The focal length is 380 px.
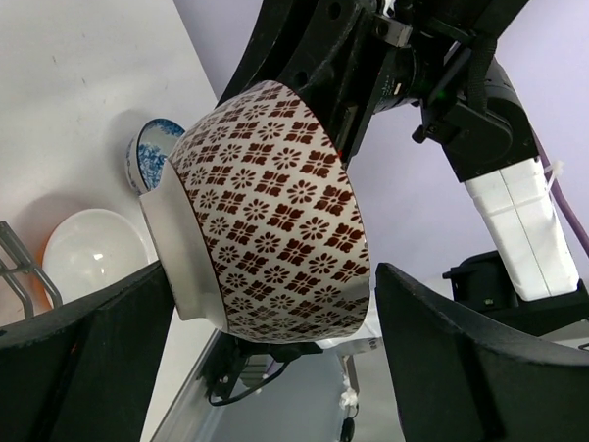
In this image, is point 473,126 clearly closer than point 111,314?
No

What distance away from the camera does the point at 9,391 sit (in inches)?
2.39

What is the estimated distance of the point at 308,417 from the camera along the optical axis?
80.1 centimetres

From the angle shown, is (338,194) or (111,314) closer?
(111,314)

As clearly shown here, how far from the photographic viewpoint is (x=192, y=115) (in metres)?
0.617

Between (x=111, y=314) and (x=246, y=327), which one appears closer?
(x=111, y=314)

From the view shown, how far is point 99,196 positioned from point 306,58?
339 millimetres

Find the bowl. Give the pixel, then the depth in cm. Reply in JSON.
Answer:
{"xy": [273, 211], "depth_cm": 11.8}

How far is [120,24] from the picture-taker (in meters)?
0.503

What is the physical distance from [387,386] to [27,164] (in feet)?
3.558

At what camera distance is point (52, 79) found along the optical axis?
1.311 feet

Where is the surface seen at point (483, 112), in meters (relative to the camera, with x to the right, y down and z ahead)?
(0.122, -0.070, 0.247)

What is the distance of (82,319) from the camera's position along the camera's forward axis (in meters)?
0.085

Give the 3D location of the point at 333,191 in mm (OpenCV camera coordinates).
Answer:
(12, -9, 117)

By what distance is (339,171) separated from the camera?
0.117 m

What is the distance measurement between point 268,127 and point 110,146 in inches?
15.51

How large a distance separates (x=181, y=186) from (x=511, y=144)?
0.228 m

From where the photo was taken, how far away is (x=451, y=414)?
0.261 feet
